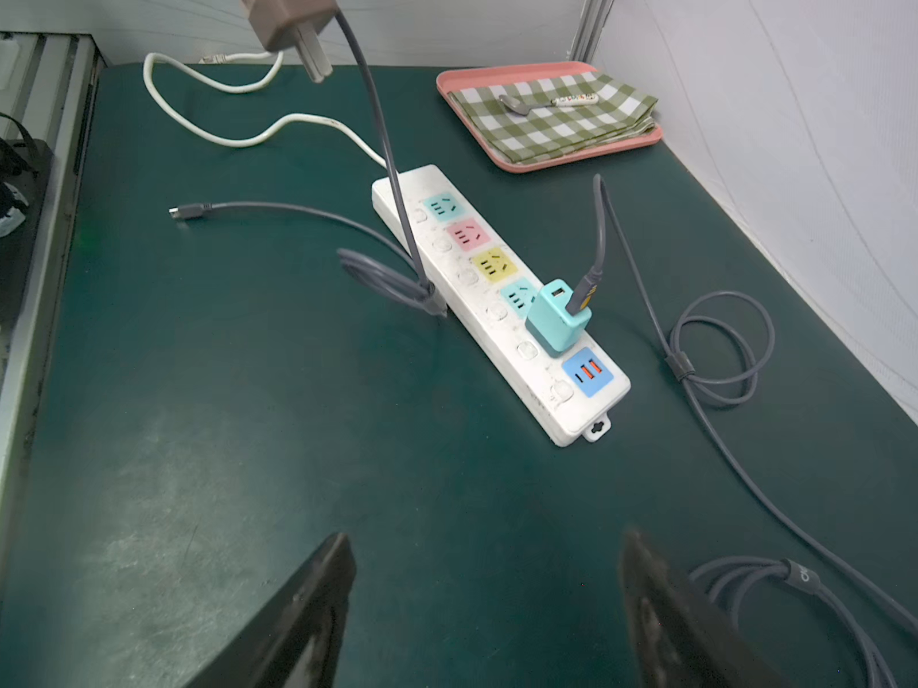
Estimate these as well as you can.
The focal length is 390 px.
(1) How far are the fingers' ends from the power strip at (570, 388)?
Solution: 0.231 meters.
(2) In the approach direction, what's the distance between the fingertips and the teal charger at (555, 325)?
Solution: 0.220 meters.
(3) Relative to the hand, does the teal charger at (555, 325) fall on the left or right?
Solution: Right.
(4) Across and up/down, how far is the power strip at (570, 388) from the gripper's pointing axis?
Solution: Right by 0.069 meters and down by 0.088 meters.
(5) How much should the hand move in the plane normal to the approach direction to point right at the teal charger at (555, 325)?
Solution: Right by 0.056 meters and down by 0.045 meters.
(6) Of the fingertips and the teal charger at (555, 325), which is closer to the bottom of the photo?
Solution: The fingertips.
